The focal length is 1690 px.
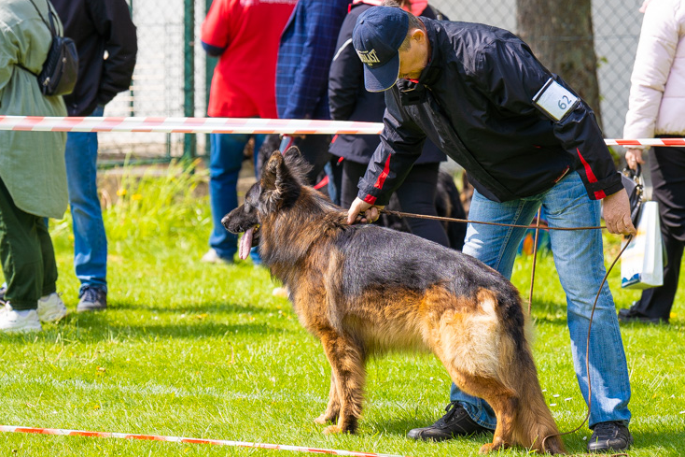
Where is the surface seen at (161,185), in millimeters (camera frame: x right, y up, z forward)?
(-1932, 459, 18074)

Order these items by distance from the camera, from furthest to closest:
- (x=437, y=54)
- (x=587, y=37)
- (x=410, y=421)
(x=587, y=37) → (x=410, y=421) → (x=437, y=54)

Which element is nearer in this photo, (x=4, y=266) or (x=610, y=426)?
(x=610, y=426)

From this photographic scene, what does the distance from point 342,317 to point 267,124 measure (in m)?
3.38

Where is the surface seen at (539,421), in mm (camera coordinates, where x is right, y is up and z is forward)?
(791, -770, 6750)

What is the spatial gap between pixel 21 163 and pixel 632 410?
166 inches

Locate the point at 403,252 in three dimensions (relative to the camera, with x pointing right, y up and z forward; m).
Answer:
(0.25, -0.10, 7.02)

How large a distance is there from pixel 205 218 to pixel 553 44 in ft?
13.5

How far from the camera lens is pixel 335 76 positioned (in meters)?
10.6

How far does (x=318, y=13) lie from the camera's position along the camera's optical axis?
1160 centimetres

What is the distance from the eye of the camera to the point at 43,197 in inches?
415

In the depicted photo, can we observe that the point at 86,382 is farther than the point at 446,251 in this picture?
Yes

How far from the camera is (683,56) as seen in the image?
34.9 ft

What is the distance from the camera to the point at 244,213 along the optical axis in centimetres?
793

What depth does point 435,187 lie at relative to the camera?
35.7ft

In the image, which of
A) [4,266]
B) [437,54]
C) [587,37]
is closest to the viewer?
[437,54]

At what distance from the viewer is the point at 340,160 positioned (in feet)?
37.5

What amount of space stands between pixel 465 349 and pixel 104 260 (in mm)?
6301

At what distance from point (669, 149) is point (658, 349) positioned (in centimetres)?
140

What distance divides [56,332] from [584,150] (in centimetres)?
536

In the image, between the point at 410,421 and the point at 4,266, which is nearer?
the point at 410,421

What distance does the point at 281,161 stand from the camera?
747 centimetres

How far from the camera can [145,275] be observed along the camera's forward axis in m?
14.8
